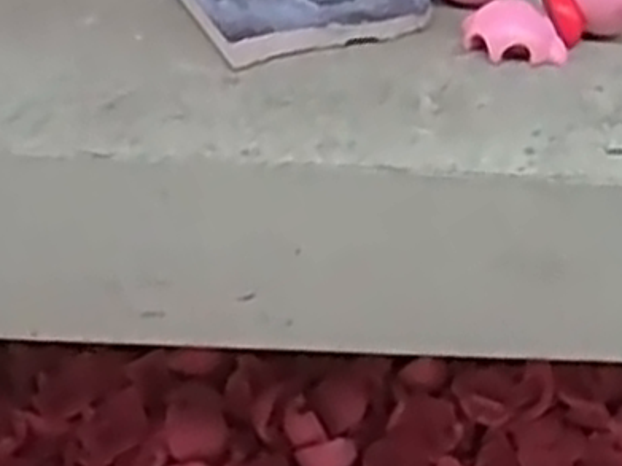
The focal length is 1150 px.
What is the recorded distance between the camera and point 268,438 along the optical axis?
1.825ft

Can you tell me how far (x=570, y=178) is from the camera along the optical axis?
29.3 cm

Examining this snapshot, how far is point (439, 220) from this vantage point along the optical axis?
11.90 inches

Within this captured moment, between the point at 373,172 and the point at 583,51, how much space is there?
97 millimetres

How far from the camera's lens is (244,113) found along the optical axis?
1.045ft

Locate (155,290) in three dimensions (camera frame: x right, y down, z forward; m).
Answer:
(-0.041, 0.015, 0.322)

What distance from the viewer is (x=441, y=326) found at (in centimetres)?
31.9

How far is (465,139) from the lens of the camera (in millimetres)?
308

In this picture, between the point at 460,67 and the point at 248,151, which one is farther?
the point at 460,67

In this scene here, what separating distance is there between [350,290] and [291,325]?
0.067 feet

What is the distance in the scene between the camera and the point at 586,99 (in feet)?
1.07

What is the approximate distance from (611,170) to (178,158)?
113mm

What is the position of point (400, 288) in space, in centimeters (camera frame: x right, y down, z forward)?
(2.4, 1.5, 31.4)

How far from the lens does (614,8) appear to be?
0.34m

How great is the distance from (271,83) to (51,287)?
0.08 metres

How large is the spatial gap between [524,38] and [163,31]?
110 mm

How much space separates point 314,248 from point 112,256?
0.175 ft

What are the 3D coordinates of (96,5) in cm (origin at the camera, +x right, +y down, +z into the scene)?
(-6.7, -7.2, 37.4)

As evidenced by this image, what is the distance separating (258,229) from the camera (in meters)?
0.31

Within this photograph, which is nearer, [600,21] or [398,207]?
[398,207]
